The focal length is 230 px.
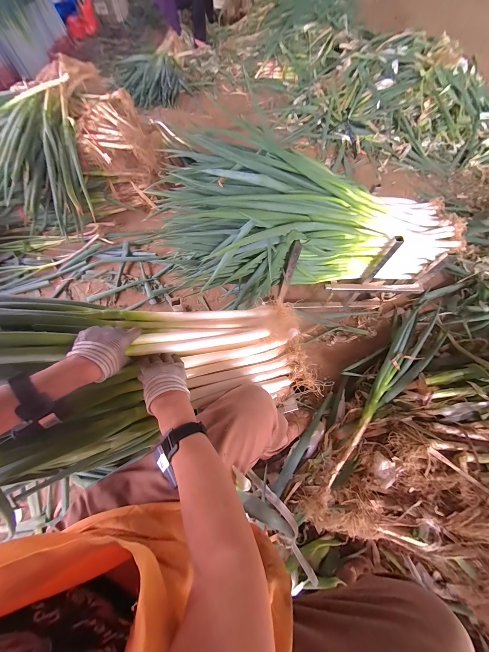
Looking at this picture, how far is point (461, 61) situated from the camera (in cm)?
121.7

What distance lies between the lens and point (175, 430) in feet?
1.110

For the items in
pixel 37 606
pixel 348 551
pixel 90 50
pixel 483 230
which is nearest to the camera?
pixel 37 606

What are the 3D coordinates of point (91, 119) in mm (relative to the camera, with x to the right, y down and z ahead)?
(-683, -923, 1022)

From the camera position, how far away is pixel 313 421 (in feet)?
2.546

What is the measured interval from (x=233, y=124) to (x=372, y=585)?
2316mm

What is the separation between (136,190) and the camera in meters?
1.220

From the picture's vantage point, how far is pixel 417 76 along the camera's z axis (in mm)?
1245

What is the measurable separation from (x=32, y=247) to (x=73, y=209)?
25.9cm

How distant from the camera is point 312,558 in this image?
623 mm

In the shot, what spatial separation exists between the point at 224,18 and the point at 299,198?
7.905ft

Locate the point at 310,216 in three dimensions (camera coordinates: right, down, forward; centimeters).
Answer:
(17.4, -29.0, 60.3)

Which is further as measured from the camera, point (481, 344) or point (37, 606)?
point (481, 344)

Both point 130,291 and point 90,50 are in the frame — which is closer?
point 130,291

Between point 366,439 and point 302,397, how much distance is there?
0.230 m

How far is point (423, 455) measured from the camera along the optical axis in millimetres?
631

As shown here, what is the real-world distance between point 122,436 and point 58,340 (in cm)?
20.8

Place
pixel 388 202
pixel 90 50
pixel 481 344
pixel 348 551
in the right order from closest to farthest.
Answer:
1. pixel 348 551
2. pixel 388 202
3. pixel 481 344
4. pixel 90 50

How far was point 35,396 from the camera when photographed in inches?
12.45

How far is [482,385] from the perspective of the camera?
70.6 cm

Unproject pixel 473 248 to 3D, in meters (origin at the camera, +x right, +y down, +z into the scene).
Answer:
(1.021, -0.344, 1.017)

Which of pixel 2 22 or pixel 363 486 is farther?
pixel 2 22

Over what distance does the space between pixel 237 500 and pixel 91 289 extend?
1.111 m
